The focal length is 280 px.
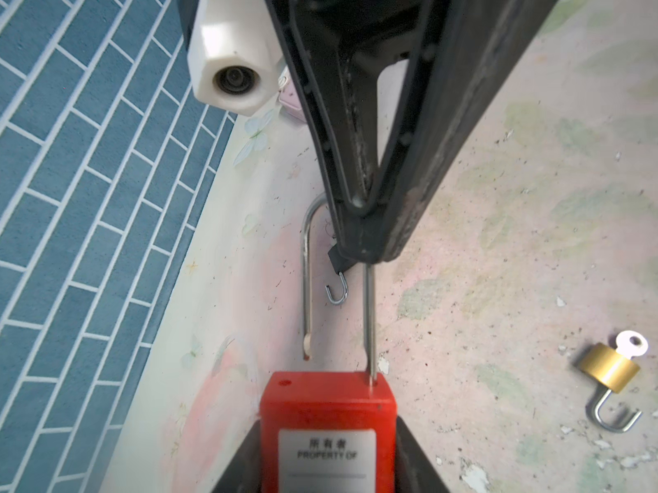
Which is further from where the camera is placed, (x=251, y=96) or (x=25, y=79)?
(x=25, y=79)

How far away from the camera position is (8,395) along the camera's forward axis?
0.336 metres

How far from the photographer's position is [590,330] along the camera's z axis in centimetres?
18.1

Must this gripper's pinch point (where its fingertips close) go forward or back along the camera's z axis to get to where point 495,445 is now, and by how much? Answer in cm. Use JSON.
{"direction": "forward", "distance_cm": 9.0}

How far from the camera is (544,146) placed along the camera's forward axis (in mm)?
246

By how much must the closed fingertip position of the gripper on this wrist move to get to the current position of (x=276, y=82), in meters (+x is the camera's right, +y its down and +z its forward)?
(-0.024, -0.131, 0.050)

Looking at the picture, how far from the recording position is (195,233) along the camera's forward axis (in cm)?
50.9

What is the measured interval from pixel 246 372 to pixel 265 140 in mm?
366

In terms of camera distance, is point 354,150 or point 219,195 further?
point 219,195

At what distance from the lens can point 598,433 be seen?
0.523 feet

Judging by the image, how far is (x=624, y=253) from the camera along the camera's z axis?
189mm

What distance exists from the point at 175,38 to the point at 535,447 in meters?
0.730

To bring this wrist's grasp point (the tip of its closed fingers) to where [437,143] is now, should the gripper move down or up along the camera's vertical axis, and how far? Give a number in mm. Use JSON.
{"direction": "up", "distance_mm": 80}

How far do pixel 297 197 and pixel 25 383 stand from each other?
0.428 metres

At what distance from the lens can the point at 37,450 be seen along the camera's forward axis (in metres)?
0.353

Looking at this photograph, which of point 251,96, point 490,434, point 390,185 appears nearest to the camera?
point 390,185

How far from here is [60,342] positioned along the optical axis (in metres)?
0.380

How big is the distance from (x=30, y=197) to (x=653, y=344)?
2.074 ft

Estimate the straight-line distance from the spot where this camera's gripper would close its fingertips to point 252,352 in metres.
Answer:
0.263

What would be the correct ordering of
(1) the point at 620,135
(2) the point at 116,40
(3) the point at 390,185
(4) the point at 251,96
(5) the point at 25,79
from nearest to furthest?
(3) the point at 390,185
(4) the point at 251,96
(1) the point at 620,135
(5) the point at 25,79
(2) the point at 116,40

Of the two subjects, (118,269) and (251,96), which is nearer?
(251,96)

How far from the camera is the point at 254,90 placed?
14.2 centimetres

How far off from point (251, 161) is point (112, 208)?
229 millimetres

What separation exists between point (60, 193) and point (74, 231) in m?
0.051

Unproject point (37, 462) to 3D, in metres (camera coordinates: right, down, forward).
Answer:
(-0.402, 0.277, 0.352)

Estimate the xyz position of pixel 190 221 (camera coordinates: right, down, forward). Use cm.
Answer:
(-27.3, -4.4, 54.5)

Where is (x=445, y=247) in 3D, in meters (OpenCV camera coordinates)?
(0.106, 0.003, 0.254)
